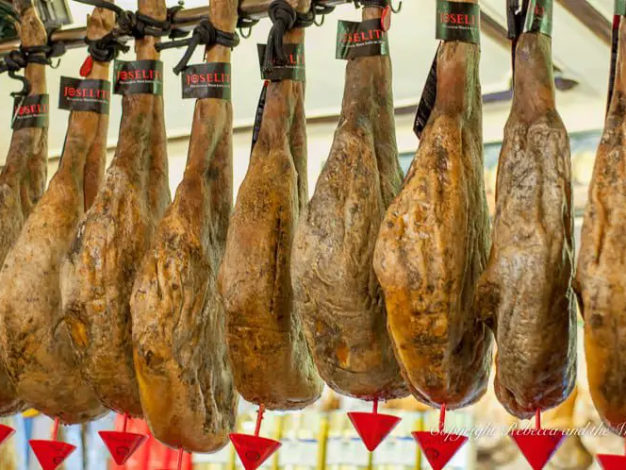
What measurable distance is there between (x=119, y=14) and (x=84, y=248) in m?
0.62

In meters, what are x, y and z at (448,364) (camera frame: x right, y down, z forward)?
(0.25, 0.24, 1.66)

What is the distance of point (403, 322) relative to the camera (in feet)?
5.38

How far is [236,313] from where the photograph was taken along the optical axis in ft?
6.21

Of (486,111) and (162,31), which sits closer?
(162,31)

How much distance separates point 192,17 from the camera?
225 cm

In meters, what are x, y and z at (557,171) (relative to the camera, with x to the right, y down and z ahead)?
(0.43, -0.11, 1.60)

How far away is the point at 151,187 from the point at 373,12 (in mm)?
691

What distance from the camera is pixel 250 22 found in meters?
2.27

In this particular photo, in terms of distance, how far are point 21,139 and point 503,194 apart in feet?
4.76

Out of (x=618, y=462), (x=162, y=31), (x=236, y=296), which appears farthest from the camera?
(x=162, y=31)

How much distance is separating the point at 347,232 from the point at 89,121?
0.94 metres

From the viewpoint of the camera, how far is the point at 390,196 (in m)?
1.83

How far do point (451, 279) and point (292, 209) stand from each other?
0.47 meters

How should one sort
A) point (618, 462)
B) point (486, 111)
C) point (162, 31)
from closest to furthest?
1. point (618, 462)
2. point (162, 31)
3. point (486, 111)

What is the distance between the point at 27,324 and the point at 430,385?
1.03 m

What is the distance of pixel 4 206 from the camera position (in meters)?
2.42

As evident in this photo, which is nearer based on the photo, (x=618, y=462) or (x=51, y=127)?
(x=618, y=462)

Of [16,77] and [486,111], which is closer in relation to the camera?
[16,77]

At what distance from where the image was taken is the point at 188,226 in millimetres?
1993

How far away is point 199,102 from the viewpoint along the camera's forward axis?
2.14m

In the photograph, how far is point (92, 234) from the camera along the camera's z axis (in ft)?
6.76

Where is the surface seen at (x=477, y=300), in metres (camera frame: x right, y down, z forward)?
(0.30, 0.12, 1.63)
